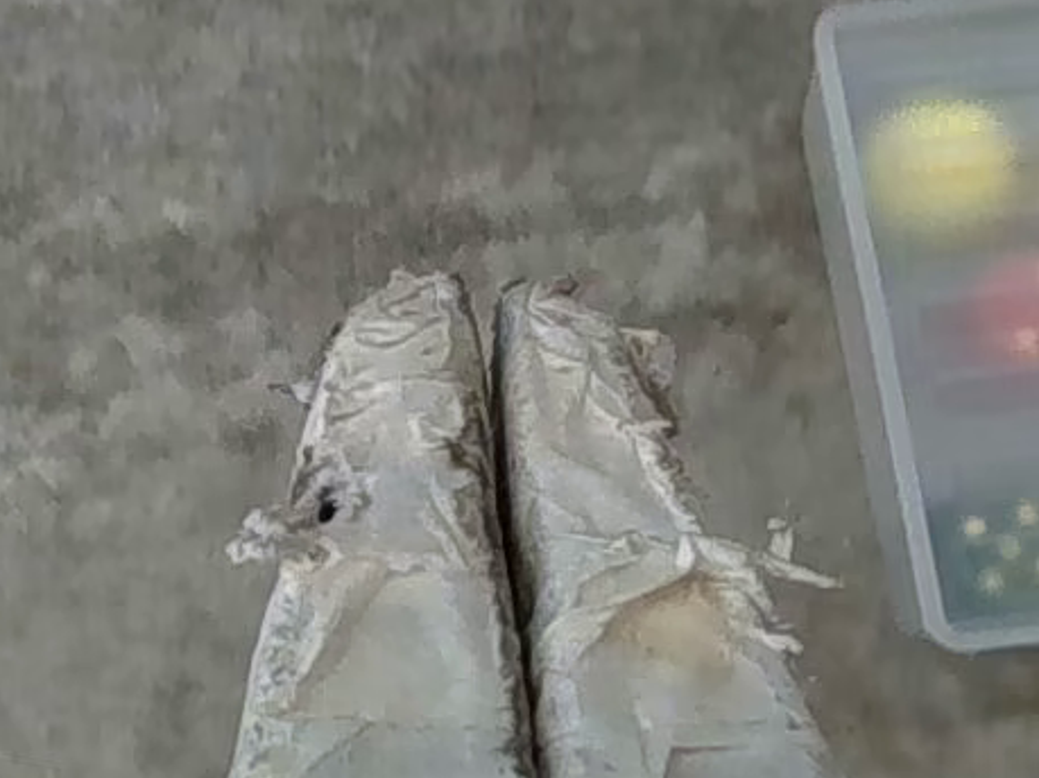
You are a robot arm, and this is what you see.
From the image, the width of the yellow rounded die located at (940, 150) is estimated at 6.5 cm.
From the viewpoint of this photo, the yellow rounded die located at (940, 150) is 62.1 cm away.
